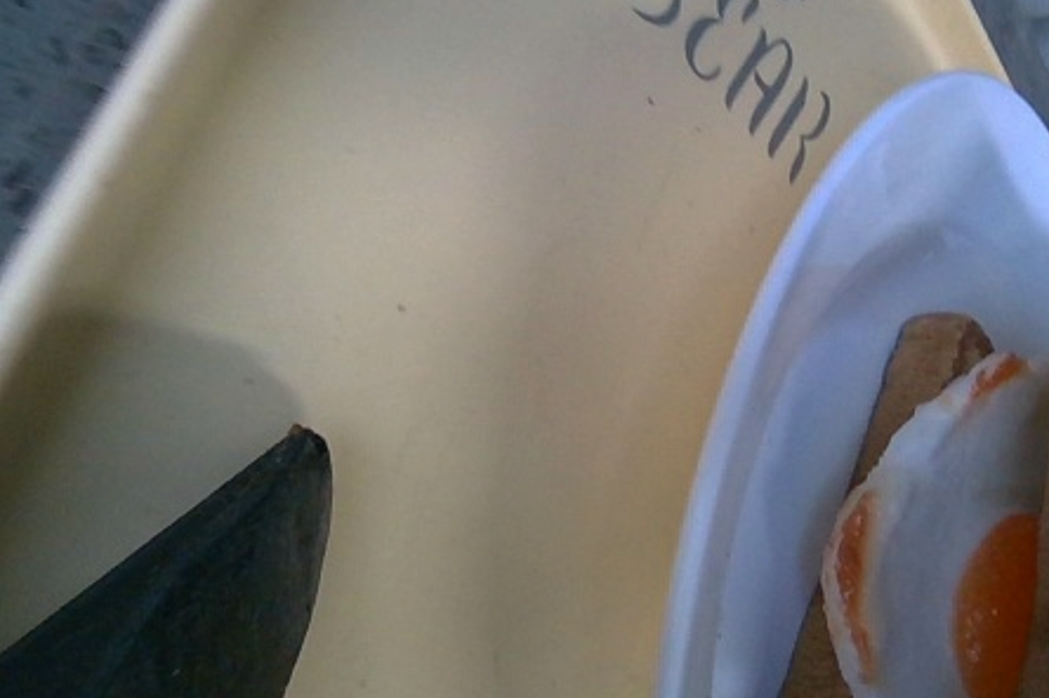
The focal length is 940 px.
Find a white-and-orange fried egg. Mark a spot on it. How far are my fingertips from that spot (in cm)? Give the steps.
Where the fingertips would meet: pixel (685, 466), depth: about 10.2 cm
White-and-orange fried egg: pixel (929, 560), depth: about 16.2 cm
Forward = object depth - fingertip depth = 16.2 - 10.2 = 6.0 cm
Right of the fingertips: about 4.8 cm
Down from the fingertips: about 2.9 cm
Distance = sqrt(forward^2 + right^2 + down^2) = sqrt(6.0^2 + 4.8^2 + 2.9^2) = 8.2 cm
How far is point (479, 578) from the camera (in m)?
0.125
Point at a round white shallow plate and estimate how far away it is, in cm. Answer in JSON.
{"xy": [946, 208], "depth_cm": 18.7}
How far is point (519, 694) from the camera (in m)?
0.130
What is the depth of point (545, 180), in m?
0.136
